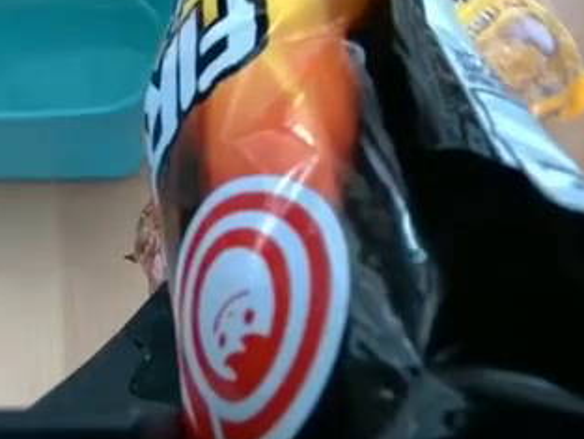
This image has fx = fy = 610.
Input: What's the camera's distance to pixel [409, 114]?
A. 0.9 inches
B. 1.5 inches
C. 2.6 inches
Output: C
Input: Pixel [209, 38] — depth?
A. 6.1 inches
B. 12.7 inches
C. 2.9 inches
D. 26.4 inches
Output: C
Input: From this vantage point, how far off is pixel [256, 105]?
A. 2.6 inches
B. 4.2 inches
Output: A
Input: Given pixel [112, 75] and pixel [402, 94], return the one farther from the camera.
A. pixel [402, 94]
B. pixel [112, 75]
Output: B
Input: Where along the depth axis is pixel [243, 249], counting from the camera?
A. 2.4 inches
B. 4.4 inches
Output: A
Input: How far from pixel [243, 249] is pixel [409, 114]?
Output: 0.9 inches
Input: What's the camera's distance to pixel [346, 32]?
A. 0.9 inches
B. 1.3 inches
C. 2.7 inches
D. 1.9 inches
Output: C
